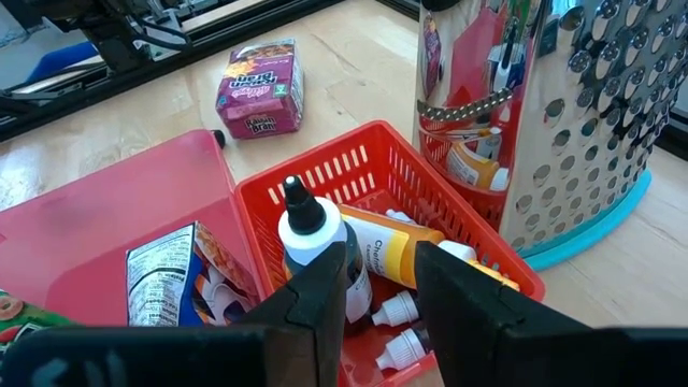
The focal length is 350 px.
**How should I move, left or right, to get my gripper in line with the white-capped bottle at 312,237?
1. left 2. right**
1

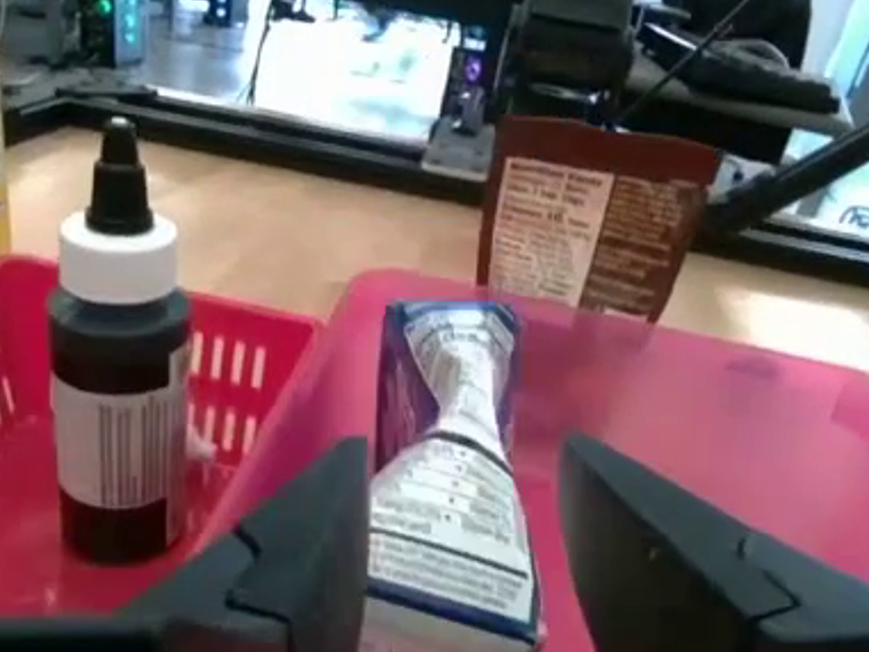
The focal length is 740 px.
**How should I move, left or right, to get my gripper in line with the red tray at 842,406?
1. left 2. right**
2

